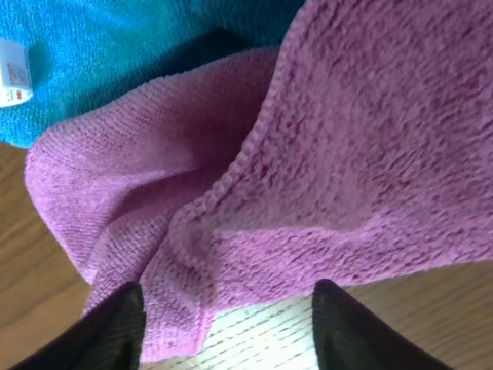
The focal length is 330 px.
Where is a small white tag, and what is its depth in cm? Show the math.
Location: (13, 88)
Edge pixels: (8, 40), (15, 104)
Apparent size = sqrt((15 - 8)**2 + (104 - 40)**2) = 64 px
Actual size ~ 2.5 cm
Depth = focal length * actual size / apparent size = 330 * 2.5 / 64 = 12.9 cm
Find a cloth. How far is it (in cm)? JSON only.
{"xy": [385, 181], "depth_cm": 10.5}
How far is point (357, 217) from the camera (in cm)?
10.7
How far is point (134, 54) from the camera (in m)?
0.127
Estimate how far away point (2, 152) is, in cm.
16.1
